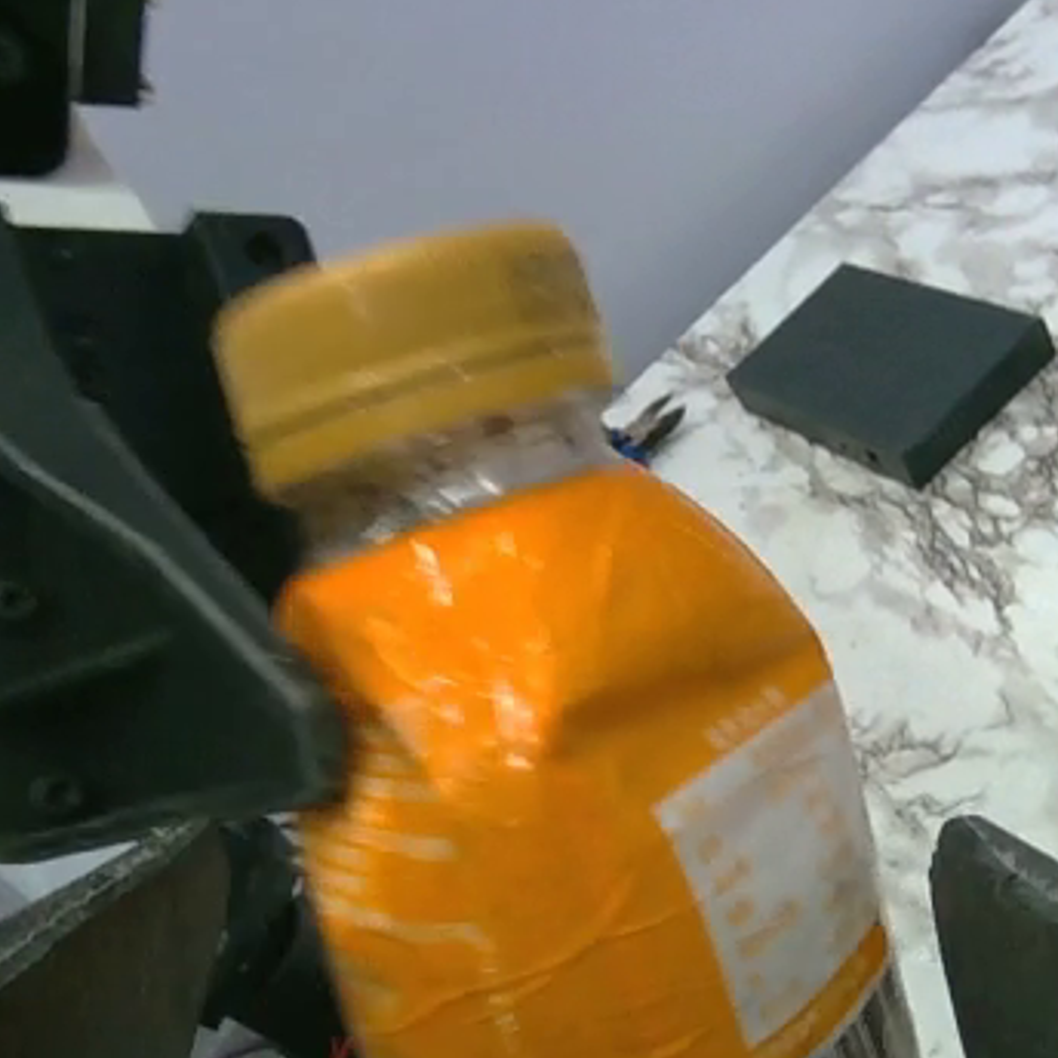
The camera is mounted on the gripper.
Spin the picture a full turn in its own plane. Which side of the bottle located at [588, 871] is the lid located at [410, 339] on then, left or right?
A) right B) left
B
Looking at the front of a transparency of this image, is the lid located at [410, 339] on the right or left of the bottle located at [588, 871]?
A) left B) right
A
